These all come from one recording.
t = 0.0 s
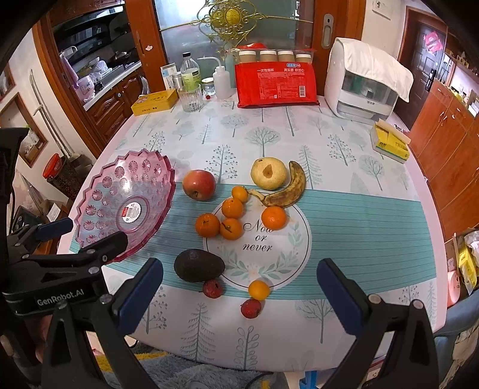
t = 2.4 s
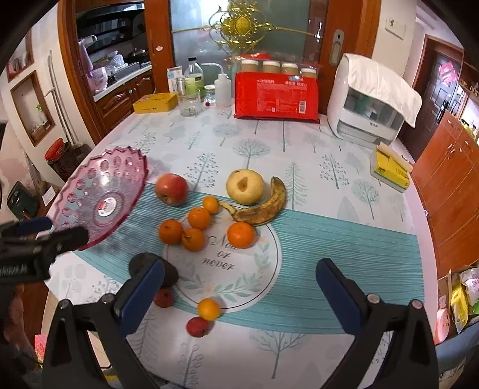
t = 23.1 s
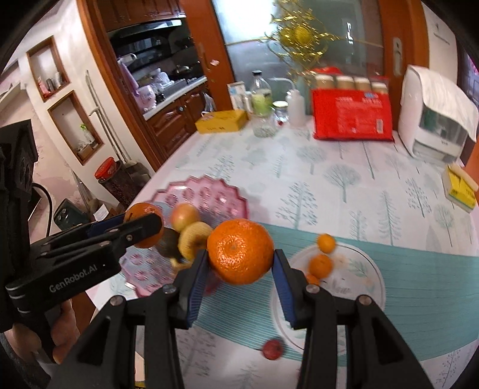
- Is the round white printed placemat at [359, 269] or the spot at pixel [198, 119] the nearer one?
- the round white printed placemat at [359, 269]
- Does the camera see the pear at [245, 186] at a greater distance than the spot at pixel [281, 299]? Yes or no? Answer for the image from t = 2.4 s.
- yes
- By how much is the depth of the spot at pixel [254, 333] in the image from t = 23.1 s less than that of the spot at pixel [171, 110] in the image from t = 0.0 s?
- 36.0 centimeters
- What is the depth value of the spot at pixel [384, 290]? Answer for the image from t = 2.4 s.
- about 25.1 centimeters
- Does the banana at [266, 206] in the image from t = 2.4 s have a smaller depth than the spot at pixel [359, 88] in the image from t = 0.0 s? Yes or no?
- yes
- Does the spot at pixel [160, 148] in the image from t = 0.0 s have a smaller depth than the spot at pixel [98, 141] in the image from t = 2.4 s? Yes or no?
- yes
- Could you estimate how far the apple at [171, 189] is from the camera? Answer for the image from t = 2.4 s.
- about 31.5 centimeters
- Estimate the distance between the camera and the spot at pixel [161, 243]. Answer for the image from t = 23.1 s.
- about 32.2 centimeters
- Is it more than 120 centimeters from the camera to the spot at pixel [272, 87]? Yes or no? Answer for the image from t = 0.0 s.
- no
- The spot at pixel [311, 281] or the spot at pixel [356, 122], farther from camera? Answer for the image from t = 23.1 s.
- the spot at pixel [356, 122]
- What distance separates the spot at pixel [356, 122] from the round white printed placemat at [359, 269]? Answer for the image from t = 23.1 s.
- about 41.4 centimeters
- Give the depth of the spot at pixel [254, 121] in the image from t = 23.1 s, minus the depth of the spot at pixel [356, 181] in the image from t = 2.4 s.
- 13.0 centimeters
